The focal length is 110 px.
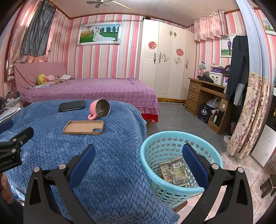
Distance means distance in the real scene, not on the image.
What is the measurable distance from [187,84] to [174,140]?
2.720 metres

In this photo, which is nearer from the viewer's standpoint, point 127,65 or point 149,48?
point 149,48

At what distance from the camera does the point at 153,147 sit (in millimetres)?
345

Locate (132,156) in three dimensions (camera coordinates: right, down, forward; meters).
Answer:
(-0.014, 0.106, 0.245)

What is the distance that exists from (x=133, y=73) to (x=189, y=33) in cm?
206.2

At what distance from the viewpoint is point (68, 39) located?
2.125 metres

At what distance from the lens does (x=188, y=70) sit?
2.493 metres

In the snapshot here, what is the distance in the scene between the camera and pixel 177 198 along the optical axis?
183 mm

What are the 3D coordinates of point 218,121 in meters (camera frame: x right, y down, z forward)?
(1.272, 0.139, 1.342)

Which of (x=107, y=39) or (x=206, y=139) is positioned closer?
(x=206, y=139)

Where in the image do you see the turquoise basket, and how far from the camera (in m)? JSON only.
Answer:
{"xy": [153, 151], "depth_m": 0.357}

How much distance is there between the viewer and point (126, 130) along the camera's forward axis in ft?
1.147

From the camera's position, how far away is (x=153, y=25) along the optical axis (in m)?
1.954

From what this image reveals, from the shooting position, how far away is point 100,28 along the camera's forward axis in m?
2.216

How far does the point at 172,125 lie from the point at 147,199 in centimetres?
145.6

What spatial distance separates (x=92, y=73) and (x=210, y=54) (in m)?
3.228

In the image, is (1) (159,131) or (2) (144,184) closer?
(2) (144,184)

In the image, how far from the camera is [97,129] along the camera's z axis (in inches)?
13.50
